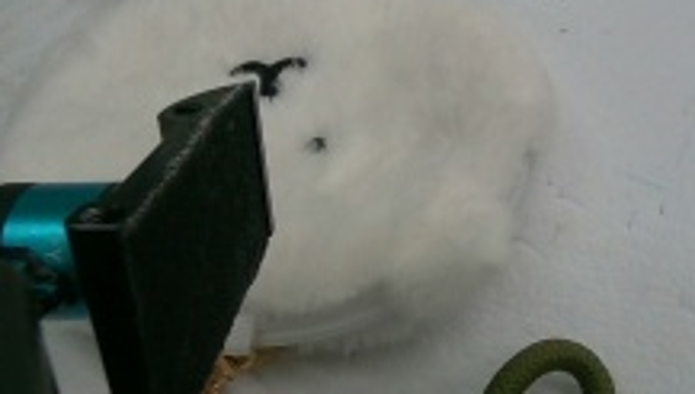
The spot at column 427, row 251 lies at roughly 0.156 meters from the camera.
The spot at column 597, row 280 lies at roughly 0.171 meters from the camera.
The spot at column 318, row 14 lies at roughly 0.215 meters from the camera.
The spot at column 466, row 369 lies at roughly 0.163 meters from the camera.
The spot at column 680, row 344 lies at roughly 0.157 meters from the camera.
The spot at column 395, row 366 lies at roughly 0.167 meters from the camera.
